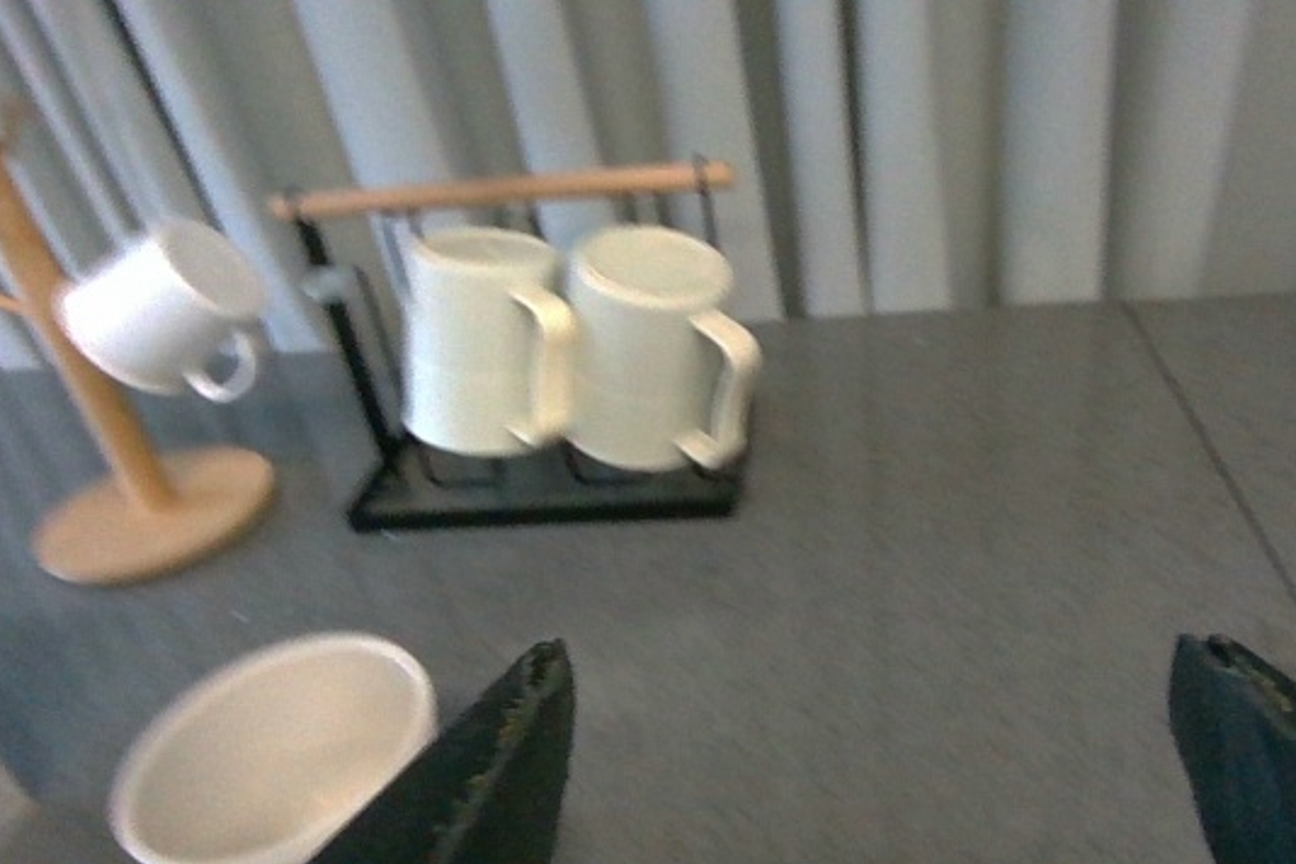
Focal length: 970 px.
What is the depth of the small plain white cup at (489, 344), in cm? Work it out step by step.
Actual span ≈ 11.6 cm
Endpoints: (487, 455), (492, 229)
Span in pixels = √((492 − 487)² + (455 − 229)²) = 226 px
Distance from the camera = focal length × actual span ÷ span in pixels = 970 × 11.6 ÷ 226 = 49.8 cm
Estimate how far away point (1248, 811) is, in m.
0.085
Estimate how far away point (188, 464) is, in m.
0.614
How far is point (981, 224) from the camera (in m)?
0.714
